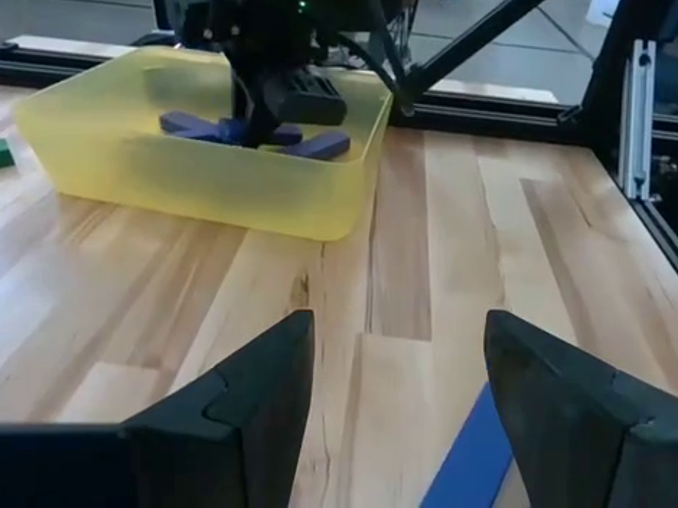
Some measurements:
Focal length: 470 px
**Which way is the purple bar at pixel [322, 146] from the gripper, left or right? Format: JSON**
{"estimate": "left"}

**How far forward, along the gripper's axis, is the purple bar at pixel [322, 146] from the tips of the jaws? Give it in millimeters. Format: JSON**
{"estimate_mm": 345}

